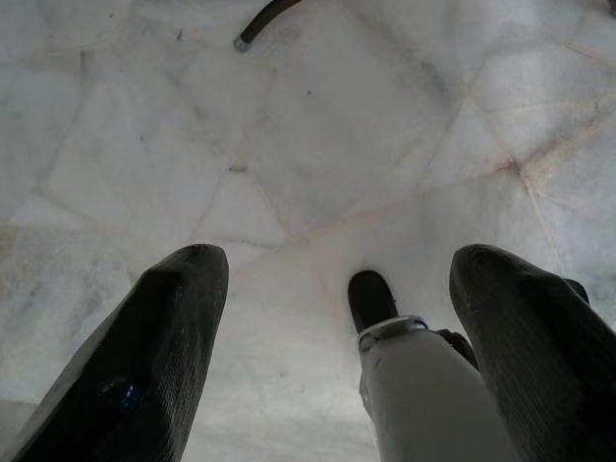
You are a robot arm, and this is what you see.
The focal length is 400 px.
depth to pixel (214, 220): 0.717 m
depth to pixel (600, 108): 0.654 m
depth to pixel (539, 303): 0.067 m
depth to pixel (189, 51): 0.754 m
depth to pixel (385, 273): 0.670 m
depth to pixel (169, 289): 0.070 m
